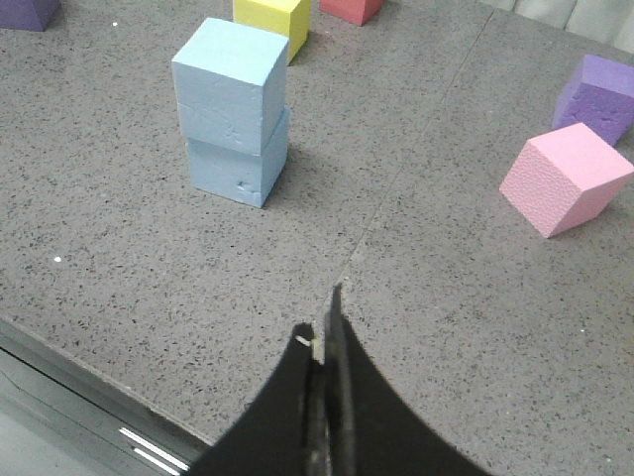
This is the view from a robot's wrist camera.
Please tell me the depth of the spot at pixel (194,356) as seen from the camera. (Unit: cm) Just the number.
31.1
how far away is the spot at pixel (610,116) from the spot at pixel (78,260)
(Unit: cm) Just the number.
48.0
How far does the spot at pixel (205,44) lie from the point of view of this shot? (Unit: cm) Just the number.
31.8
distance camera the spot at pixel (269,52)
(Unit: cm) Just the number.
32.2
The spot at pixel (484,414) and the spot at pixel (610,116): which one is nearer to the camera?
spot at pixel (484,414)
Given 15 cm, is the spot at pixel (78,260) nearer the camera than that?
No.
Give me the depth of the spot at pixel (57,233). (Unit: cm) Just the number.
35.7
